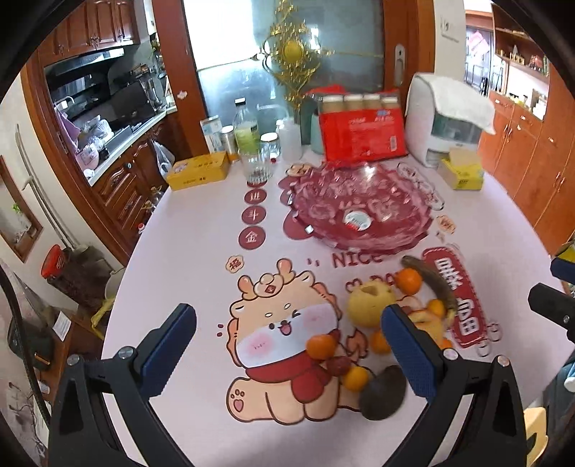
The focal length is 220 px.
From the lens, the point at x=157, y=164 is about 156.5 cm away.
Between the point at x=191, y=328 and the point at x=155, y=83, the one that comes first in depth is the point at x=191, y=328.
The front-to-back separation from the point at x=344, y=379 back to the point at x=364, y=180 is 23.4 cm.
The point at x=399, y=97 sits 50.0 cm from the camera.
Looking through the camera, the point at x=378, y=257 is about 37.9 cm away.
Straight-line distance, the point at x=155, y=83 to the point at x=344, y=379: 259.3 cm.
